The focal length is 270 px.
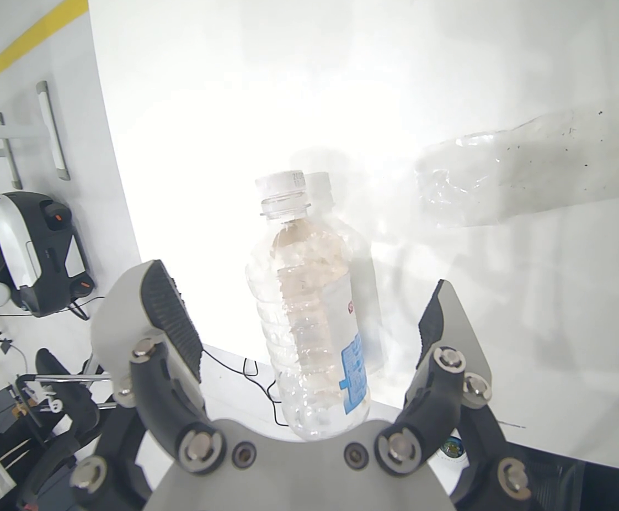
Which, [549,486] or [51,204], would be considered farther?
[51,204]

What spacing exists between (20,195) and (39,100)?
0.492 meters

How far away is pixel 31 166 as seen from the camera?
142.0cm

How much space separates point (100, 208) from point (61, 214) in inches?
11.98

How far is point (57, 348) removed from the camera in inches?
79.28

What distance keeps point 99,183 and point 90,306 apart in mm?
928

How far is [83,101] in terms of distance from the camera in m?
1.107

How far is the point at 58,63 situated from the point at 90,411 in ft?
5.343

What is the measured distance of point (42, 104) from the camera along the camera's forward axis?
1198 mm

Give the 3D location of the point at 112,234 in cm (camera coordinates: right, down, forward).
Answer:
(-102.1, -11.1, 131.5)

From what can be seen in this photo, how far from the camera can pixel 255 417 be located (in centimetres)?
127.2

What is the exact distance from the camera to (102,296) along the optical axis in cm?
155.2

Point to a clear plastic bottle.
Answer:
(304, 306)

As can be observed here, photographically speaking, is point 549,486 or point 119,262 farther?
point 119,262

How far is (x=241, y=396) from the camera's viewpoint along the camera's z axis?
4.202ft

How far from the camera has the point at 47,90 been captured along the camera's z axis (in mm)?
1174

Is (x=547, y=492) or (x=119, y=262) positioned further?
(x=119, y=262)

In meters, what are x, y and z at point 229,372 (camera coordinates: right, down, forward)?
(-0.401, 0.581, 1.269)
